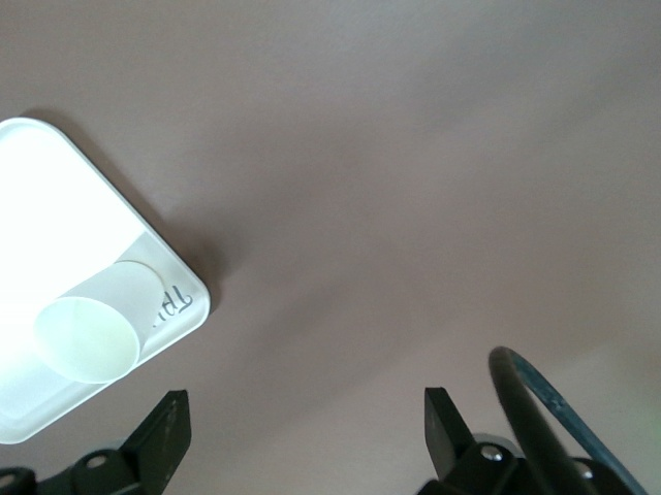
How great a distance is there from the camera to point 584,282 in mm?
368

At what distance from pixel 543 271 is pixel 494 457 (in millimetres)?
305

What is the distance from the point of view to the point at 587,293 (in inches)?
14.70

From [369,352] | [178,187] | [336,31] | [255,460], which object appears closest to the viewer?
[336,31]

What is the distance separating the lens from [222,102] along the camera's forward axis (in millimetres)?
302

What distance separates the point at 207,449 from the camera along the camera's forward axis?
44.1 cm

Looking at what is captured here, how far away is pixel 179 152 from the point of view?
1.035 feet

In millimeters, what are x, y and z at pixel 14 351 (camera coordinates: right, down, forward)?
(-308, 99, 384)

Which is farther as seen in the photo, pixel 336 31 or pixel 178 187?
pixel 178 187

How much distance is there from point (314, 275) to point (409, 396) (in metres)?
0.17

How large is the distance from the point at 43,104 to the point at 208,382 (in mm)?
282

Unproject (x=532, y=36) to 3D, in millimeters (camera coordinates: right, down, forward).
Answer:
(145, -155, 288)

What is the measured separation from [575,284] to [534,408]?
31.9 centimetres

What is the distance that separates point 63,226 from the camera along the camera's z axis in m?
0.34

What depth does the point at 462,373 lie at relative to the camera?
0.41m

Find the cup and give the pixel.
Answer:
(94, 326)

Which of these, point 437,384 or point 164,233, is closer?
point 164,233

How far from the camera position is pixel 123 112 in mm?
303
